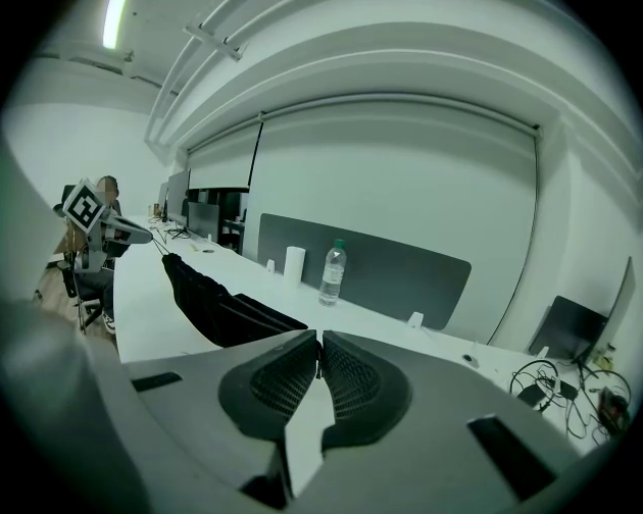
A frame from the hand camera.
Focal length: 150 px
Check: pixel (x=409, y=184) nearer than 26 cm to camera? no
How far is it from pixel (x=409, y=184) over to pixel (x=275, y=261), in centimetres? 68.9 cm
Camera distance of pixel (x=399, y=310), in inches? 17.8 in
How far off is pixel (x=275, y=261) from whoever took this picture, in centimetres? 65.1 cm
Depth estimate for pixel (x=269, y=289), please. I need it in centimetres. 53.3 cm
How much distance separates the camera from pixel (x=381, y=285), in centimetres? 46.9 cm
